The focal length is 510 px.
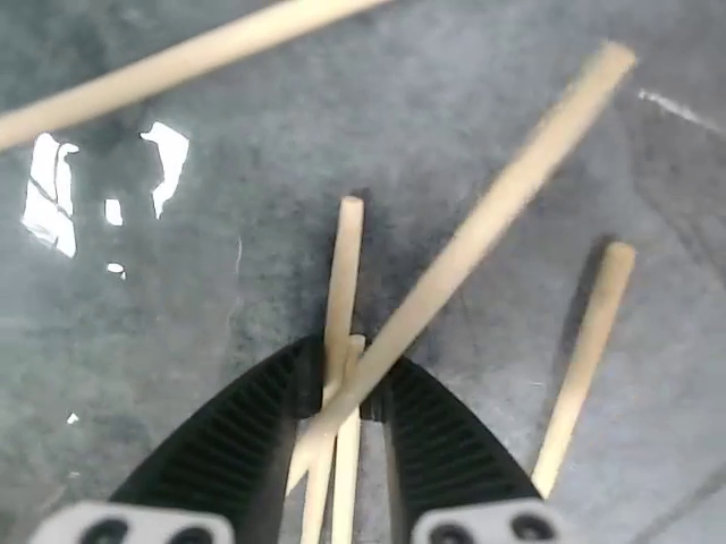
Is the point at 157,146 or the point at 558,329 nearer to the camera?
the point at 157,146

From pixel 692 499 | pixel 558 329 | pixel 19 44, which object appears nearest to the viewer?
pixel 19 44

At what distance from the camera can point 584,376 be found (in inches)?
4.71

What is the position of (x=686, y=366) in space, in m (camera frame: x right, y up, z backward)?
(0.072, -0.022, -0.119)

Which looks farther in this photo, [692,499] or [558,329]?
[692,499]

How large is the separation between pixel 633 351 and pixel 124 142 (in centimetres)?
11.5

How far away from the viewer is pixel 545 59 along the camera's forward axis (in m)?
0.090

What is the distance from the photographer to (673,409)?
125 mm

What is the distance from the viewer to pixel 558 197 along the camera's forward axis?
0.100 meters

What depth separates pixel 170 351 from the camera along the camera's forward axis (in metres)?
0.113

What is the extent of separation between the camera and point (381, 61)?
0.089 meters

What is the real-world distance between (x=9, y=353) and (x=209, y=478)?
0.204ft

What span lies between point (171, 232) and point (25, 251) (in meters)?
0.029

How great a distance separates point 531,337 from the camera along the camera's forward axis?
11.4cm

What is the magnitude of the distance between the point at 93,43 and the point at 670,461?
0.159 meters

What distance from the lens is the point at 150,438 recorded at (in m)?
0.124

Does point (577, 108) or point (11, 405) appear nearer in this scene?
point (577, 108)

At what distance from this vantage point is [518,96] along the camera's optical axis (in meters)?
0.092

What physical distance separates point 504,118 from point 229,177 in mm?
52

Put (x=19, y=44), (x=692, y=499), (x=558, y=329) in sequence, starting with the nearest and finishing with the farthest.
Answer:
(x=19, y=44) → (x=558, y=329) → (x=692, y=499)

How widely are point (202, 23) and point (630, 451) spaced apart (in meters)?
0.135

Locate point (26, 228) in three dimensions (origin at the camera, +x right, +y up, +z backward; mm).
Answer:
(-68, 9, -99)

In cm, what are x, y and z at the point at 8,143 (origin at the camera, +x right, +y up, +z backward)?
(-6.6, 2.3, -9.2)
